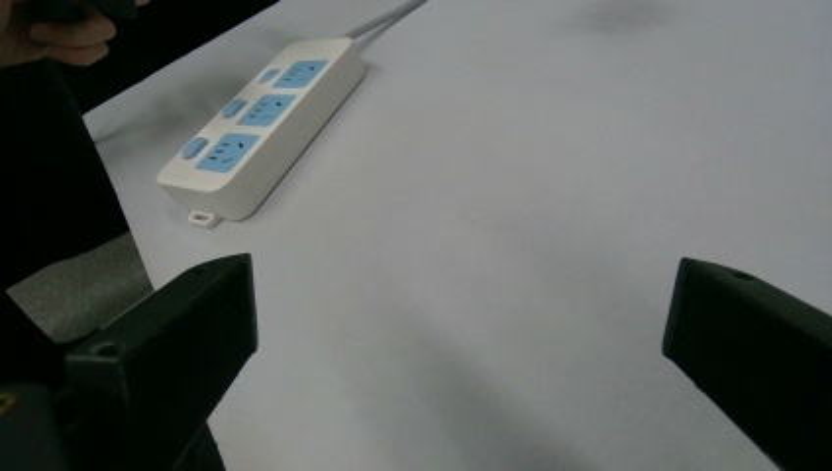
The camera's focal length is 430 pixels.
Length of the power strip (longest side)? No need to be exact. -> 7 inches.
